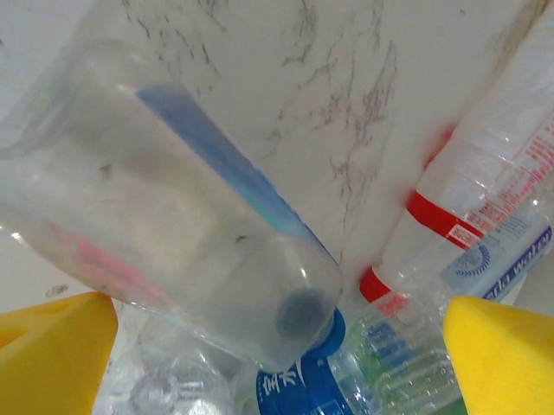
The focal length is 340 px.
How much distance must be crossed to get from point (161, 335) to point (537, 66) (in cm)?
23.1

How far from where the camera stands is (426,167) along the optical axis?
0.708 ft

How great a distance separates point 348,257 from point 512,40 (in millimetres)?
168

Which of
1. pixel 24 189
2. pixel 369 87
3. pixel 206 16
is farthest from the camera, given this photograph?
pixel 369 87

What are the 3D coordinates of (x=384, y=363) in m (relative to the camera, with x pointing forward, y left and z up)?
(0.184, -0.060, -0.086)

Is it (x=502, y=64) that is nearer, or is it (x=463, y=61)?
(x=463, y=61)

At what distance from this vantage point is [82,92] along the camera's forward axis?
0.099m

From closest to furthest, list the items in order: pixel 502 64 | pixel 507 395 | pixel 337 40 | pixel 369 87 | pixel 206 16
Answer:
pixel 507 395
pixel 206 16
pixel 337 40
pixel 369 87
pixel 502 64

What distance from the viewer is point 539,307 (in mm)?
464

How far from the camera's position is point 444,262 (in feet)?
0.692

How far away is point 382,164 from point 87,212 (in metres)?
0.153

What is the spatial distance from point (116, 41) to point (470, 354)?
131mm

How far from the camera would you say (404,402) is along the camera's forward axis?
0.592 feet

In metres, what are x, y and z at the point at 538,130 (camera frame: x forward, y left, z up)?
(0.169, -0.133, 0.038)

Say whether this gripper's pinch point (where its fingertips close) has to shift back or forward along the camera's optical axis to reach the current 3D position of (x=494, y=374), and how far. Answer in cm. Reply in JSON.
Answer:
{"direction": "back", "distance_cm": 2.2}

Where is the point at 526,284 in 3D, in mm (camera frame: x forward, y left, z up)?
(466, -349, -110)

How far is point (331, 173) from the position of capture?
0.175 meters

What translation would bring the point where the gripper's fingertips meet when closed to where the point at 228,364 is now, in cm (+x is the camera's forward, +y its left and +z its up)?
(10.2, 2.9, -6.3)

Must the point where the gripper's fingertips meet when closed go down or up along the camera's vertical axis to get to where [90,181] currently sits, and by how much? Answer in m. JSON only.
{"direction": "up", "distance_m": 0.036}

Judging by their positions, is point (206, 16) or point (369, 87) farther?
point (369, 87)

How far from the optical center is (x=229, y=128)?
13.5 centimetres

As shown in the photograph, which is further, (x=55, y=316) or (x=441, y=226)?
(x=441, y=226)

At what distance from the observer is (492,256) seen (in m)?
0.217

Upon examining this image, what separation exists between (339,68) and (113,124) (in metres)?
0.099

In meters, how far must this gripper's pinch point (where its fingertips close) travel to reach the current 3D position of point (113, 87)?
0.083

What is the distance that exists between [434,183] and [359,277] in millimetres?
78

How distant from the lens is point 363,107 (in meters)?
0.167
